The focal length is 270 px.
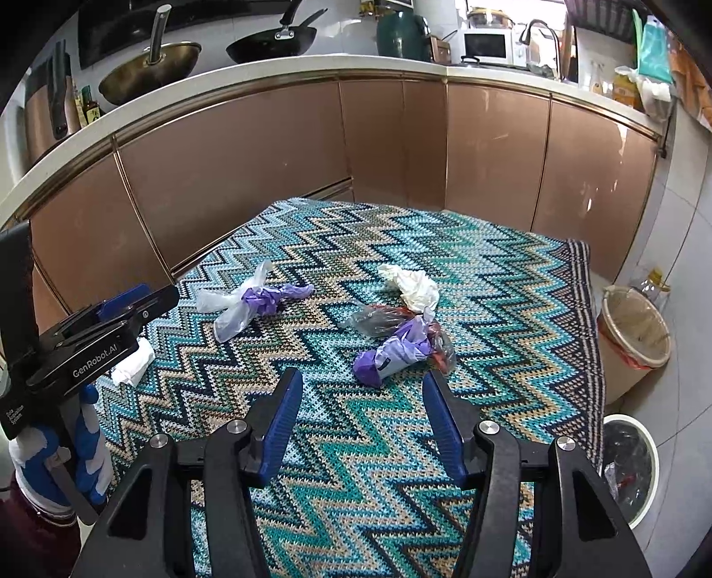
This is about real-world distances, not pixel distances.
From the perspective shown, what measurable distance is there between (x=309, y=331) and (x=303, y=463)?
139 mm

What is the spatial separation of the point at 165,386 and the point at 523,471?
330 mm

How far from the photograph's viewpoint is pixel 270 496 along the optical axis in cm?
16.6

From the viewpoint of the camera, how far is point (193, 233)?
50.4 cm

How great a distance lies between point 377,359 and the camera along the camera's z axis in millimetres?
219

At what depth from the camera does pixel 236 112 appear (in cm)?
43.5

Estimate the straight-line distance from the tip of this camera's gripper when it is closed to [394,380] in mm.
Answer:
115

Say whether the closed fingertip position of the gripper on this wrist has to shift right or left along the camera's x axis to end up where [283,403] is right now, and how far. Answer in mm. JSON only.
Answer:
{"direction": "left", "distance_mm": 29}

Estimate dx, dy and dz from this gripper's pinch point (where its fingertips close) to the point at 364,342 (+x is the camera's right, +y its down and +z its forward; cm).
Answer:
(0.0, 0.2, 14.1)

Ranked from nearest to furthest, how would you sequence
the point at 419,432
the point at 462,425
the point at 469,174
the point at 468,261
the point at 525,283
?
the point at 462,425 → the point at 419,432 → the point at 525,283 → the point at 468,261 → the point at 469,174

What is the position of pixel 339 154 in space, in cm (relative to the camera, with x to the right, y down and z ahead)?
(-6.5, -42.1, 69.5)

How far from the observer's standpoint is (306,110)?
1.804 ft

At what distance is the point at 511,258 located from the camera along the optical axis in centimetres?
34.3

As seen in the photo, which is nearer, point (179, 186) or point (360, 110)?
point (179, 186)

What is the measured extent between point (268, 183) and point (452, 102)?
88.1 centimetres

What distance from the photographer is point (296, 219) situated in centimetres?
46.9

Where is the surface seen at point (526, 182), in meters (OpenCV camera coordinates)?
(0.664, -0.491, 0.892)

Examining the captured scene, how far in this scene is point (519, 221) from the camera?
1.025 metres

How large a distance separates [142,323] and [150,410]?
0.154 m

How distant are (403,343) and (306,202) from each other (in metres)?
0.412

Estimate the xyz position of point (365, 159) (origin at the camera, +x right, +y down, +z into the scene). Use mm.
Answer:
(8, -447, 775)

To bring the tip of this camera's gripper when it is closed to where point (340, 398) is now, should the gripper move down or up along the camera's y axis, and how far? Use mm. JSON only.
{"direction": "down", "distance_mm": 46}

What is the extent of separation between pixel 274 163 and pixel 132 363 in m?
0.531

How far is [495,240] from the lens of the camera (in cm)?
37.3

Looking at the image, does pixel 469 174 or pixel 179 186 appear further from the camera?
pixel 469 174

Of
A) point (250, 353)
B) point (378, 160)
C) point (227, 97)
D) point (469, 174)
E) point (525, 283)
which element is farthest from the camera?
point (469, 174)

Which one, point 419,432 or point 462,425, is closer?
point 462,425
